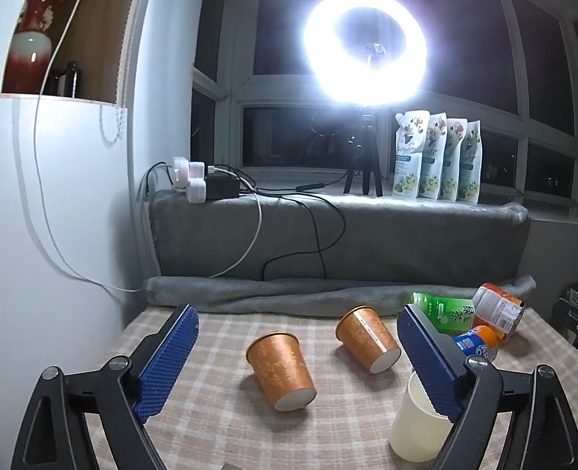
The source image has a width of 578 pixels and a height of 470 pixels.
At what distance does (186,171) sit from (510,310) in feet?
2.007

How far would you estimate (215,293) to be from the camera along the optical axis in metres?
0.473

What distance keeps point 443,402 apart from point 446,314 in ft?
1.253

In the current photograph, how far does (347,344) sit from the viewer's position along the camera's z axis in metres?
0.359

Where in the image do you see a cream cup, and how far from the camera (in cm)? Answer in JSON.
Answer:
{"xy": [420, 424], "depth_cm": 17.6}

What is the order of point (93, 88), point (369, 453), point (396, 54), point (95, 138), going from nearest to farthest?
point (369, 453), point (95, 138), point (93, 88), point (396, 54)

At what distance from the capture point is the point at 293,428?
0.814 feet

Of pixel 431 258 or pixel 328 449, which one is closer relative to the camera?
pixel 328 449

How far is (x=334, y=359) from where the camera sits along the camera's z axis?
364mm

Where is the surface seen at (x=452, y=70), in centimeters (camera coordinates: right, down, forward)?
(82.2, -83.4, 100.6)

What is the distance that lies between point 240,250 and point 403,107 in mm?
1037

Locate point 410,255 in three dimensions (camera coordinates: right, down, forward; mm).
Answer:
(232, 40, 482)

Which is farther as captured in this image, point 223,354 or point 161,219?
point 161,219

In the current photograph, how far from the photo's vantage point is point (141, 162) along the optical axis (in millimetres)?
511

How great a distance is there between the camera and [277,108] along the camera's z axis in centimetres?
115.6

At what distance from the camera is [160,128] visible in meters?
0.567

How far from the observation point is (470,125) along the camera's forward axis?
22.75 inches

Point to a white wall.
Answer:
(16, 247)

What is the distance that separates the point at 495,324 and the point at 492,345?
3.23 inches
